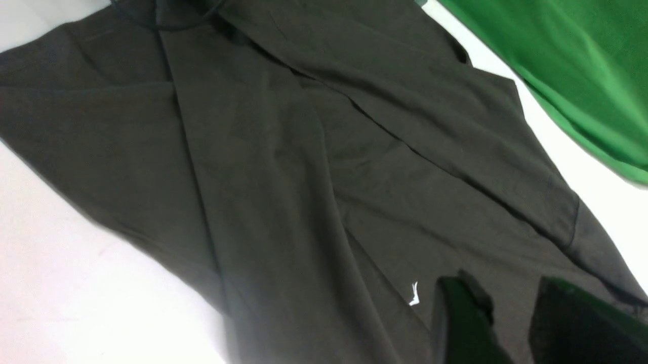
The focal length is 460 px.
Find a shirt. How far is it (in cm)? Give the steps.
Position in the image: (304, 177)
Opposite edges: (46, 182), (566, 182)
Apparent span = 566 - 46 = 520 px
Physical span ≈ 57.3 cm
Distance from the camera = focal length × physical span / apparent span = 460 × 57.3 / 520 = 50.7 cm
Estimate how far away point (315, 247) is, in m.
0.46
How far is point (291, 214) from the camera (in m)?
0.46
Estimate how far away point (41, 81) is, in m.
0.45
